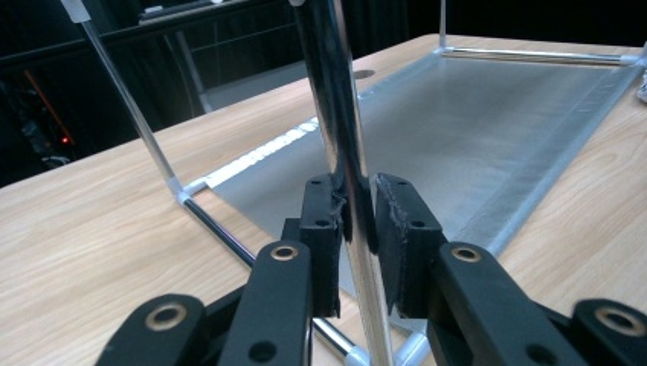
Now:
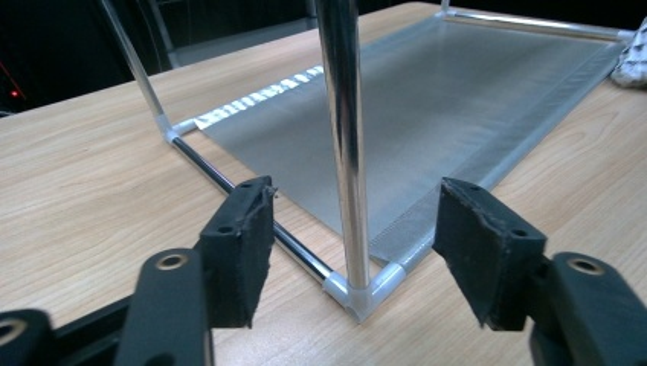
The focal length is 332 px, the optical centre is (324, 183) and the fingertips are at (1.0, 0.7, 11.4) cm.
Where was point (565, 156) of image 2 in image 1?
[597, 178]
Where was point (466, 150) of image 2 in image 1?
[480, 195]
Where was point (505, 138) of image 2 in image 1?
[520, 179]
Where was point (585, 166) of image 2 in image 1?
[616, 190]
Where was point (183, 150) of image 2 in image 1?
[195, 212]
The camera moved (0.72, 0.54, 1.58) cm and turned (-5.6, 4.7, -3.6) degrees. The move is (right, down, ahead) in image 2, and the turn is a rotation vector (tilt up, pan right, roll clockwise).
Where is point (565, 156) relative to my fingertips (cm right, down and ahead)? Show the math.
Same point in image 1: (597, 178)
Lens distortion: small
Corrected for the turn = (597, 178) rotated by (5.6, -4.7, 3.6) degrees = (556, 162)
Parallax in x = 556 − 565 = -9 px, too small to triangulate
Depth by eye ≈ 24.9 cm
Right of the camera ≈ 18.3 cm
Down from the camera ≈ -2.1 cm
Offset = (right, down, depth) − fingertips = (18.3, -2.1, 24.9) − (1.0, 0.7, 11.4) = (17.3, -2.8, 13.5) cm
Is that point where the fingertips would close? no
